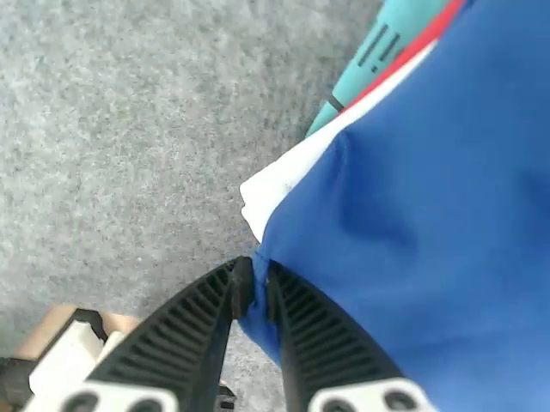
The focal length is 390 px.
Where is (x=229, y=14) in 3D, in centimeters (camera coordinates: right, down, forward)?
(-2.5, -8.9, 18.0)

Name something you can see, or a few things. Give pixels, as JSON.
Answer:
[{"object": "blue shirt", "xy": [430, 215]}]

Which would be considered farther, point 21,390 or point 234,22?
point 21,390

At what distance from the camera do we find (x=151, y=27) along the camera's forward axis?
0.598 ft

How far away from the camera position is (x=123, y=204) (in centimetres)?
21.7

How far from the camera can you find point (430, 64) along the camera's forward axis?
13.7cm

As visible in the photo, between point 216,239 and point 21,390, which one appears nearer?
point 216,239

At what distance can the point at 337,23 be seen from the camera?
0.18 metres

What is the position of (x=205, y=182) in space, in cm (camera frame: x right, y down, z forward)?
(-4.3, -1.3, 21.2)

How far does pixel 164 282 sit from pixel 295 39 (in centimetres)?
15.7

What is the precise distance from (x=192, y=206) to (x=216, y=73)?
0.240 feet

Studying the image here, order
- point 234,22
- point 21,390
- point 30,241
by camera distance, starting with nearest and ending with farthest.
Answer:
point 234,22 < point 30,241 < point 21,390

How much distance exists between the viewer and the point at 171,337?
0.299 ft

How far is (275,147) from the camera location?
0.20m

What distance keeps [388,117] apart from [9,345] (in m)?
0.28

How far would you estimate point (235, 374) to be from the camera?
0.878 feet

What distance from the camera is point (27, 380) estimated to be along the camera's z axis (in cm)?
25.8

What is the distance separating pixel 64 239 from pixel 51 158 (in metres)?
0.05
